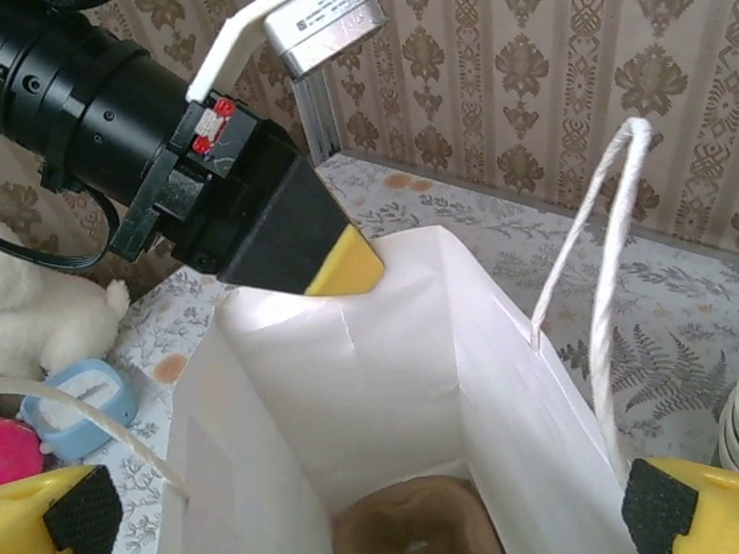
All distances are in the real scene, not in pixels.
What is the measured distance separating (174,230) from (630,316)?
18.21 inches

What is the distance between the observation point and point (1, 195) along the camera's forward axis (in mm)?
580

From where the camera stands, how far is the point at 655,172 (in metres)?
0.573

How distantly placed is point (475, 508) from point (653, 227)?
44.1 centimetres

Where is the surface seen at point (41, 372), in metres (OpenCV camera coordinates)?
(-0.356, 0.104, 0.555)

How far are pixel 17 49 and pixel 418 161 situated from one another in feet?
2.229

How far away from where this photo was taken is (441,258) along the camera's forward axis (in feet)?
0.789

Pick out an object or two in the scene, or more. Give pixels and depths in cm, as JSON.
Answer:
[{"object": "brown cardboard carrier", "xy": [423, 549], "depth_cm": 34.9}]

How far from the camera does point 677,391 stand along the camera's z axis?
0.443 m

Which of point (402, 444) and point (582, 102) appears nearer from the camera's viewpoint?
point (402, 444)

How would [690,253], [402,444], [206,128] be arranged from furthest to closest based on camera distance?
[690,253], [402,444], [206,128]

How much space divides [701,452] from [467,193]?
42.0cm

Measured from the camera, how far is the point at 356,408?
0.292 metres

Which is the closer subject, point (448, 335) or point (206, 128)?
point (206, 128)

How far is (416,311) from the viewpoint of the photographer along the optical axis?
0.254 meters

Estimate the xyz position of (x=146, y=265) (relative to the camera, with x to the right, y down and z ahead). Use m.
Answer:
(-0.321, -0.017, 0.744)

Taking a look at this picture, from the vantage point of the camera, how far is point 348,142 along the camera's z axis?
90.4 centimetres

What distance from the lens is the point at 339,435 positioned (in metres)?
0.305
